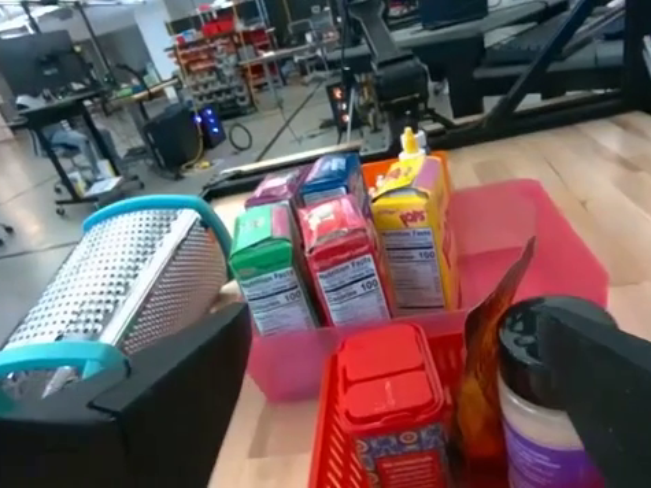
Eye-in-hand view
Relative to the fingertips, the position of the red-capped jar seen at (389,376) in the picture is lower.
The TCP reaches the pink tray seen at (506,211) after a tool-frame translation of 0.128 m right, 0.055 m down and 0.300 m forward.
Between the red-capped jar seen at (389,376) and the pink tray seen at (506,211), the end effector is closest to the red-capped jar.
